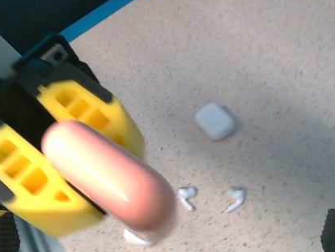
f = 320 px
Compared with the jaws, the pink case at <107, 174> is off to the left.
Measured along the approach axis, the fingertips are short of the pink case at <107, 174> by 2.0 cm.
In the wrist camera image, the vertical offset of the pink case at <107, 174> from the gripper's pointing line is 0.4 cm up.
